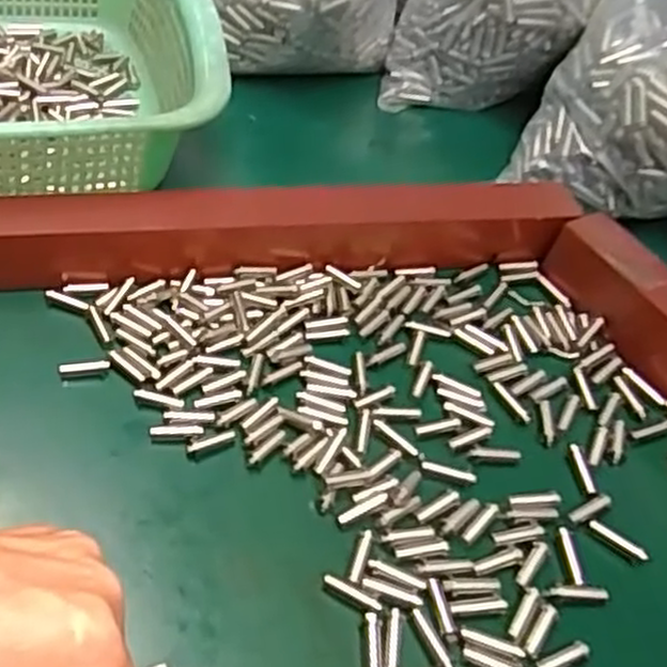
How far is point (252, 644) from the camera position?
29.5 cm

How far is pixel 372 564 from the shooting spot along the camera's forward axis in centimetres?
31.7

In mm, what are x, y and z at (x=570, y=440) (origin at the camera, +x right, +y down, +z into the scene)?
(96, 42, 377)

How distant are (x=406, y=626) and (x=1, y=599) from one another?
0.492 feet

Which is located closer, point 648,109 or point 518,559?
point 518,559

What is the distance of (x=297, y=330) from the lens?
1.239ft

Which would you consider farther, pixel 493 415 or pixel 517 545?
pixel 493 415

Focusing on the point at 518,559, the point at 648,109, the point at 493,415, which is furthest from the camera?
the point at 648,109

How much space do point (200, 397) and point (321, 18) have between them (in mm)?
244

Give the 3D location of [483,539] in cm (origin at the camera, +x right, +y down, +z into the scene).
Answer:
(5.3, 7.5, 33.8)

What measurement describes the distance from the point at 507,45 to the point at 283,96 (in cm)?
13.5

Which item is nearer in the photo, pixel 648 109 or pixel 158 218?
pixel 158 218

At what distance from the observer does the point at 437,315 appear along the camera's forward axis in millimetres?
404

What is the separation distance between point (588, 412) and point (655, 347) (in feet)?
0.171

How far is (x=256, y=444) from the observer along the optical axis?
33.8 cm

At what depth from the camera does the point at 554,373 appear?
15.65 inches

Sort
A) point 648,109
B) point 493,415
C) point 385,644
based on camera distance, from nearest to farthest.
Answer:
1. point 385,644
2. point 493,415
3. point 648,109

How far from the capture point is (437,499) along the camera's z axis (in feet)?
1.120

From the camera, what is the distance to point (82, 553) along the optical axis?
23.7 centimetres

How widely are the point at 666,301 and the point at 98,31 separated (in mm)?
352

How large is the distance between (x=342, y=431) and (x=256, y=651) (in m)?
0.092

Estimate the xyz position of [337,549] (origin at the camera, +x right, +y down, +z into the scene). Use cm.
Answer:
(-0.2, 7.8, 32.0)

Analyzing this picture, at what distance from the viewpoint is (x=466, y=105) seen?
0.523 m
